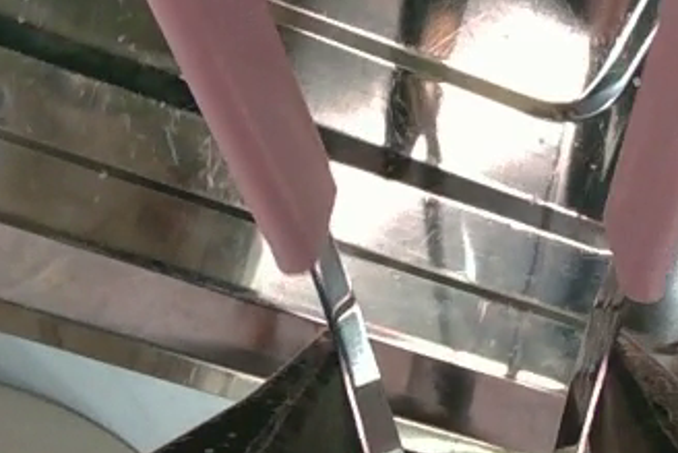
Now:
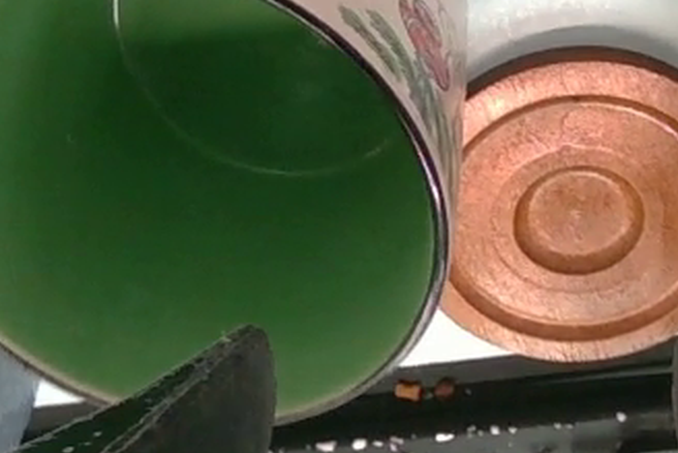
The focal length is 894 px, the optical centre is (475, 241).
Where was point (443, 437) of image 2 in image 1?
out of view
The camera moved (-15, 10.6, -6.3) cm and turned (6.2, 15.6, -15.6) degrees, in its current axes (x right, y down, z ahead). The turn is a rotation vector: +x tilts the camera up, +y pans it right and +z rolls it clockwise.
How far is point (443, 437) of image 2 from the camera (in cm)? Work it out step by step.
Match in image 1: out of view, so can't triangulate
Depth by eye ≈ 34.2 cm
